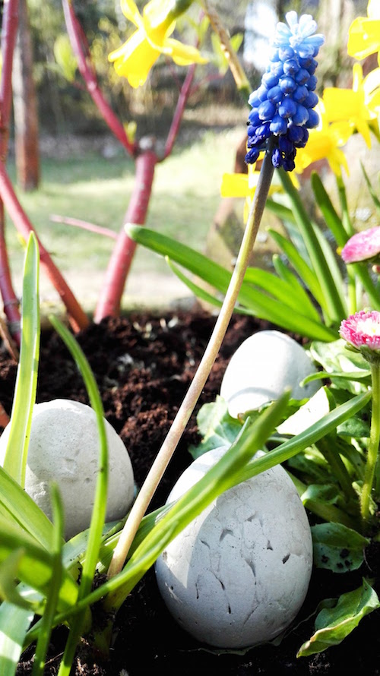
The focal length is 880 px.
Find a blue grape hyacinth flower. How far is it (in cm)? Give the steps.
Location: (286, 93)
Edges: (274, 166), (303, 14)
Apparent size = √((303 - 274)² + (166 - 14)²) = 155 px
Actual size ≈ 4.3 cm
Depth = focal length × actual size / apparent size = 880 × 4.3 / 155 = 24.4 cm
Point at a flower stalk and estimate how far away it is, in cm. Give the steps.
Location: (197, 377)
Edges: (106, 601), (270, 146)
Apparent size = √((270 - 106)² + (601 - 146)²) = 484 px
Actual size ≈ 13.9 cm
Depth = focal length × actual size / apparent size = 880 × 13.9 / 484 = 25.3 cm
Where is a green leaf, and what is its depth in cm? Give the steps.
Location: (223, 281)
Edges: (127, 226), (334, 339)
Apparent size = √((334 - 127)² + (339 - 226)²) = 236 px
Actual size ≈ 9.0 cm
Depth = focal length × actual size / apparent size = 880 × 9.0 / 236 = 33.6 cm
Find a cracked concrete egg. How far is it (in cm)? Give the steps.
Location: (238, 560)
Edges: (215, 645), (261, 453)
Apparent size = √((261 - 215)² + (645 - 453)²) = 197 px
Actual size ≈ 6.0 cm
Depth = focal length × actual size / apparent size = 880 × 6.0 / 197 = 26.8 cm
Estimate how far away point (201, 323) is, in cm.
46.0
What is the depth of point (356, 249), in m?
0.278
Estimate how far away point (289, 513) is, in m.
0.273
